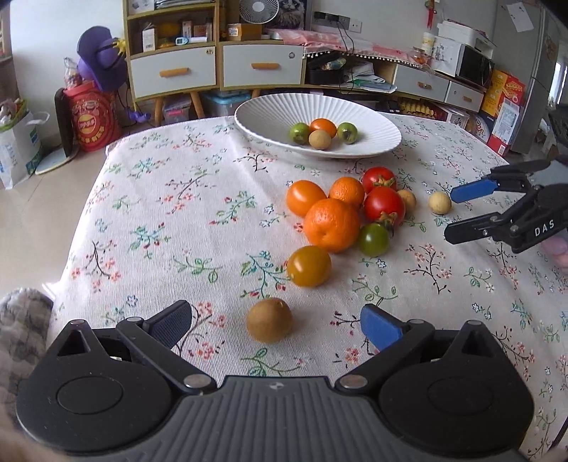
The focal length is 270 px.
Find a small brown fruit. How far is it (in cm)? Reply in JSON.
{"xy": [270, 320], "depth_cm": 14.2}
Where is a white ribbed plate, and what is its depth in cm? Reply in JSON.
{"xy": [376, 122], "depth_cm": 32.3}
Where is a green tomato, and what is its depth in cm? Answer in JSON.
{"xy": [373, 238], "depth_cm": 19.0}
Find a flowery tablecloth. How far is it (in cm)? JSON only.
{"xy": [160, 220], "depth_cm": 22.2}
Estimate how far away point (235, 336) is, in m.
0.155
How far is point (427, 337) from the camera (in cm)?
7.8
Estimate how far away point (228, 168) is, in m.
0.279
